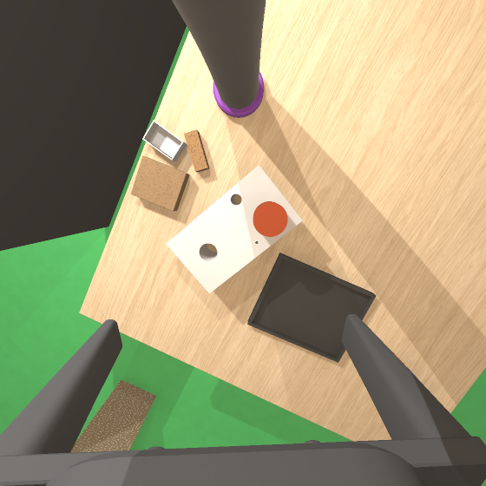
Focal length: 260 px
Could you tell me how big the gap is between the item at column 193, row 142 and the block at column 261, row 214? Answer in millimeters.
60 mm
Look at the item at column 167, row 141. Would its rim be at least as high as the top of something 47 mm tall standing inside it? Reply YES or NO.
NO
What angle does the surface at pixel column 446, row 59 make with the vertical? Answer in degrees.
90°
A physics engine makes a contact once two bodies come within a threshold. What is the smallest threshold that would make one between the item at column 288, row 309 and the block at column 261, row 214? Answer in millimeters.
36 mm
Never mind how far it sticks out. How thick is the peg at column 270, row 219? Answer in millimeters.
54 mm
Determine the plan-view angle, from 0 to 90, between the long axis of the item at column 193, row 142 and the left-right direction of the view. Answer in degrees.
74°
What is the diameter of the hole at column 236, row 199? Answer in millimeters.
19 mm
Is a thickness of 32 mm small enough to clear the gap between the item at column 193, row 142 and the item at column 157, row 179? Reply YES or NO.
NO
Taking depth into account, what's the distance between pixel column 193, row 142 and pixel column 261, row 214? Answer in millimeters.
196 mm
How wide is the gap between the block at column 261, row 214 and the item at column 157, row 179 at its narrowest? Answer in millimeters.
41 mm
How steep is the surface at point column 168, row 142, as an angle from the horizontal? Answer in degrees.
0°
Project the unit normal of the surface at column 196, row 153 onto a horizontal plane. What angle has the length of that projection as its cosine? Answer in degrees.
90°
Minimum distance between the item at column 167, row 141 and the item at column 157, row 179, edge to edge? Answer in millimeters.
12 mm
